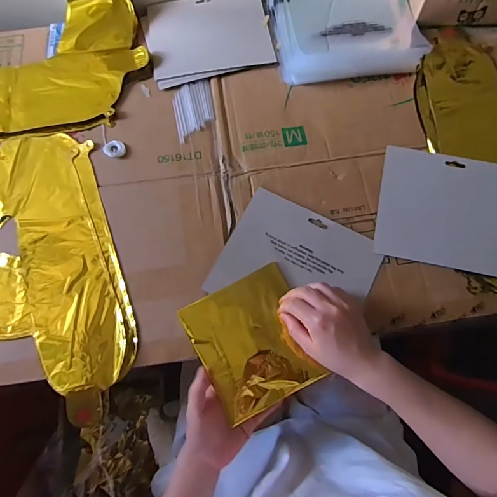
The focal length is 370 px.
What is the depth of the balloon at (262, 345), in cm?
45.4
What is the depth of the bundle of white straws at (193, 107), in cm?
56.5
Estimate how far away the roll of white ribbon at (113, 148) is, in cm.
53.2
